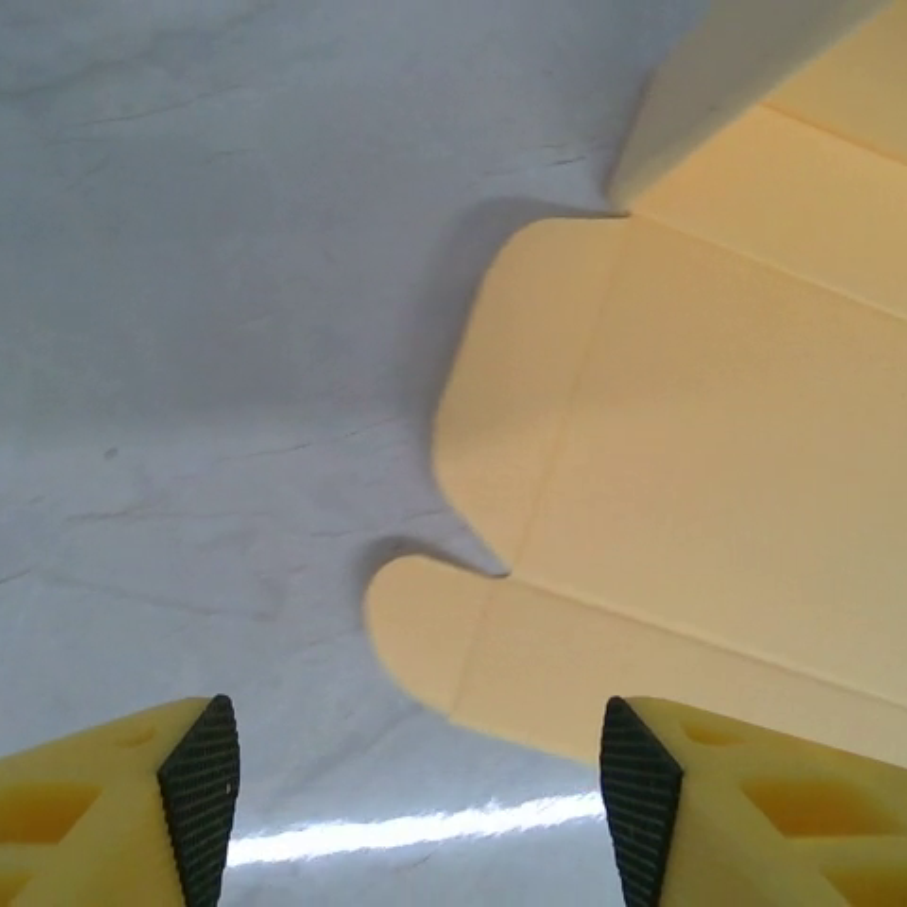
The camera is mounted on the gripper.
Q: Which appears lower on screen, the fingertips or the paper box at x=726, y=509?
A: The fingertips.
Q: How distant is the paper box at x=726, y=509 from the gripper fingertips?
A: 13.9 cm.
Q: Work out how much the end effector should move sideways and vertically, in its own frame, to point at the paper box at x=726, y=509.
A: Right: 8.5 cm; down: 2.9 cm.
